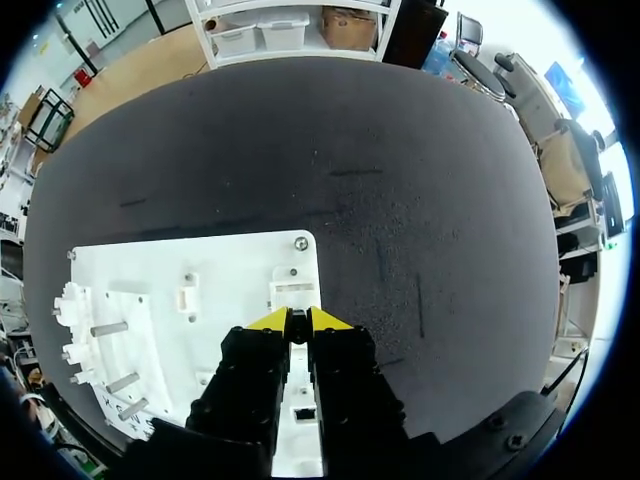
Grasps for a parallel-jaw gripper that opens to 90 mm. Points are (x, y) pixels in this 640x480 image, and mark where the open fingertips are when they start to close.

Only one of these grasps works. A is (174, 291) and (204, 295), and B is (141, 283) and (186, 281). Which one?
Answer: A

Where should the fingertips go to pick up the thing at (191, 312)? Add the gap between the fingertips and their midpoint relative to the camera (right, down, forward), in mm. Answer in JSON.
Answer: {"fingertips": [[171, 298], [209, 301]], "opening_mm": 34, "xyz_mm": [-87, 49, 131]}

